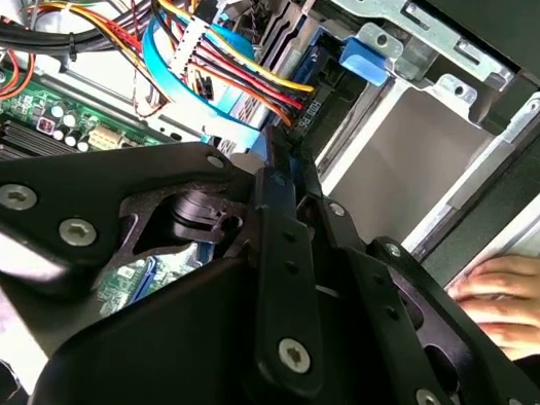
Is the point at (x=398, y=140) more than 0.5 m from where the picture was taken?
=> No
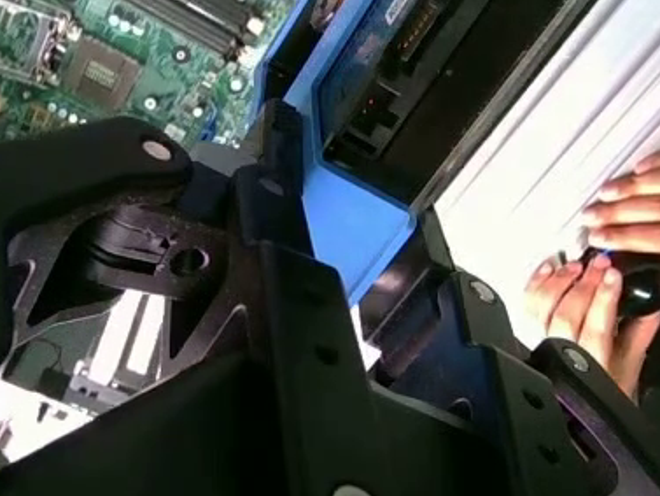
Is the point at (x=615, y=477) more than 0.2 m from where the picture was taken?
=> No
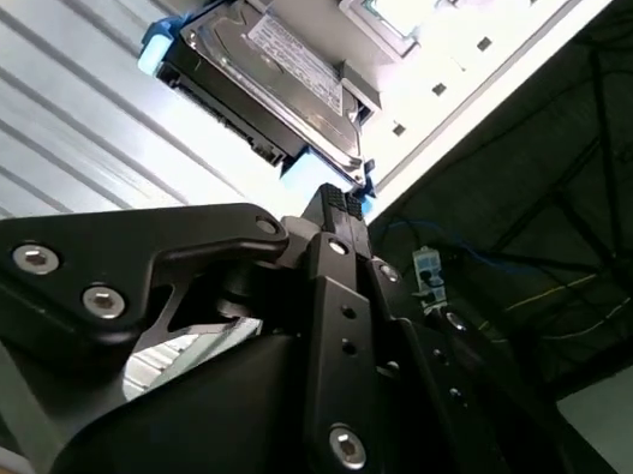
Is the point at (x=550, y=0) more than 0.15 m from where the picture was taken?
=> Yes
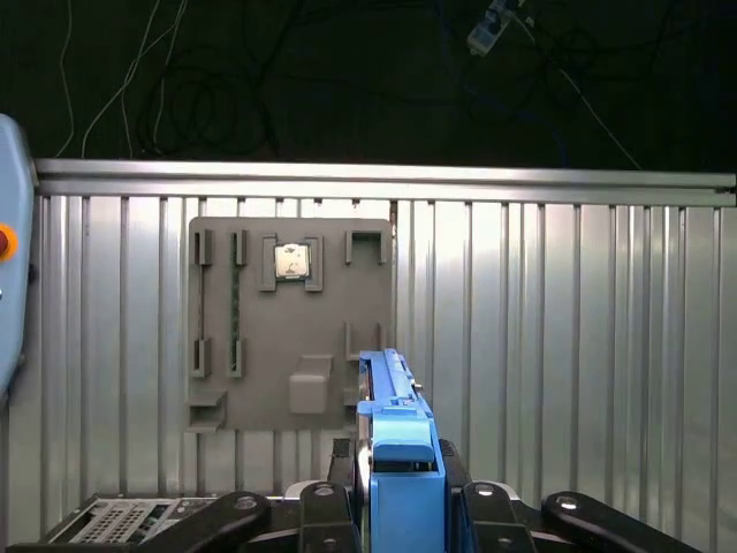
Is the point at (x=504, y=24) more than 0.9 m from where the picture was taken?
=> Yes
